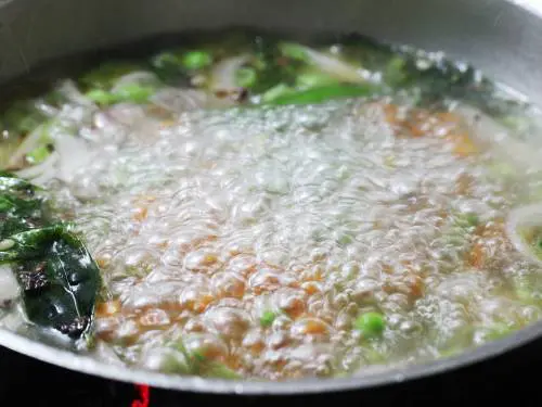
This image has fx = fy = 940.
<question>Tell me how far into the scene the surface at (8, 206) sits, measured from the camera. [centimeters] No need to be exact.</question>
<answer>About 28 centimeters</answer>
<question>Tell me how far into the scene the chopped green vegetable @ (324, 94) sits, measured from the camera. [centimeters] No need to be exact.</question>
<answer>About 33 centimeters</answer>
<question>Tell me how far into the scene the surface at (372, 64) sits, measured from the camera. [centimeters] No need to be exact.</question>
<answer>About 35 centimeters</answer>
